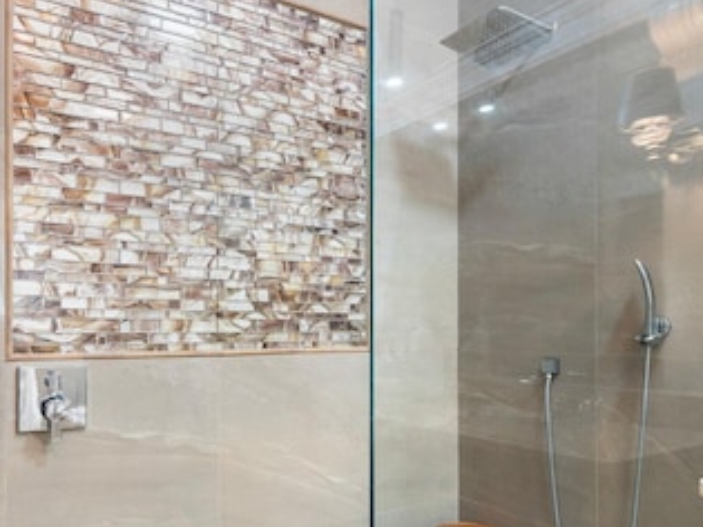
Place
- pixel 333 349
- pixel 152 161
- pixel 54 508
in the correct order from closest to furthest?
pixel 54 508
pixel 152 161
pixel 333 349

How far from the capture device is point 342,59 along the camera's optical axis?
2.37 m

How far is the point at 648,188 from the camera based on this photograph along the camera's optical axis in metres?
1.77

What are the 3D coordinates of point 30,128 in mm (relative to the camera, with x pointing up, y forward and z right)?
(388, 1664, -958)

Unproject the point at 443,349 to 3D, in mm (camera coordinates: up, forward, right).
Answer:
(-259, 1613, 258)

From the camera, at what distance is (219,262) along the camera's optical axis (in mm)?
1983

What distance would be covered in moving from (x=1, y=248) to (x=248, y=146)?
2.97 ft

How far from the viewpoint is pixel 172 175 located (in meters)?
1.92

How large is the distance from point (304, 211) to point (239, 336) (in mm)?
555

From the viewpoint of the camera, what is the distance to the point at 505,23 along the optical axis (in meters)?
1.88

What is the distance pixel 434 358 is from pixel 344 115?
46.5 inches

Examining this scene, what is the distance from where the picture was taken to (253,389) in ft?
6.50

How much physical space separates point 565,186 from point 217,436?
4.61 ft

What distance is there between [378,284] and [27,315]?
104 cm

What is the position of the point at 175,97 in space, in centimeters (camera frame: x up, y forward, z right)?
(55, 195, -61)

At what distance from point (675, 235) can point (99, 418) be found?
1.83 metres

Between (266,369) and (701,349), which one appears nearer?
(701,349)

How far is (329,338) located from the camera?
7.25 ft

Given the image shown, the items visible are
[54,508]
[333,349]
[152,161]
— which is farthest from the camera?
[333,349]

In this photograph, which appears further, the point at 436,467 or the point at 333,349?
the point at 333,349

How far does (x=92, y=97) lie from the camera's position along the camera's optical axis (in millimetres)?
1787

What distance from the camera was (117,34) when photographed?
1.86 meters
